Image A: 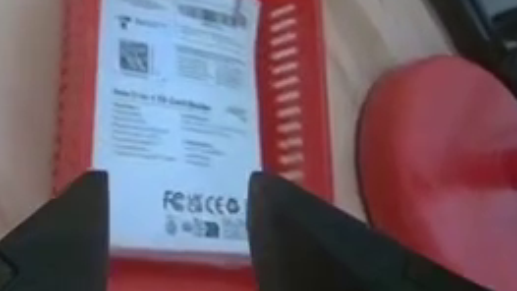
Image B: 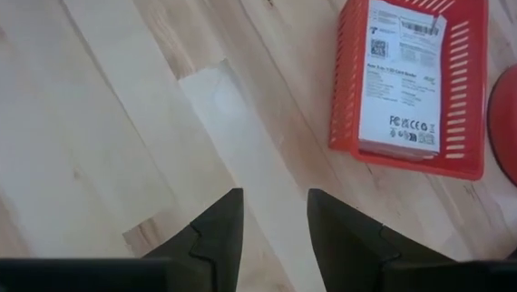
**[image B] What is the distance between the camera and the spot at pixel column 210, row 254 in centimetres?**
6.0 cm

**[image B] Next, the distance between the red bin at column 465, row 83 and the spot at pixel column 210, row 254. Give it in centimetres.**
26.5 cm

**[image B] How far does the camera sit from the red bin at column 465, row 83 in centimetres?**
24.3 cm

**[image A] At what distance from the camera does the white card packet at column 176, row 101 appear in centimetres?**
25.7 cm

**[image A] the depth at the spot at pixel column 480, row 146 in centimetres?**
40.5 cm

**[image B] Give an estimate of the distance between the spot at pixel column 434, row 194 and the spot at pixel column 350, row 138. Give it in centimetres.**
13.4 cm

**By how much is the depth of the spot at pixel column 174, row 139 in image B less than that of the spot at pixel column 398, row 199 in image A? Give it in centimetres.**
14.6 cm

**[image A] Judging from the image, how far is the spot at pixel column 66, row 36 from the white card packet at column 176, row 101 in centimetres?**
5.5 cm

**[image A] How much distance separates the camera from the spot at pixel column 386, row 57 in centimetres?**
41.1 cm

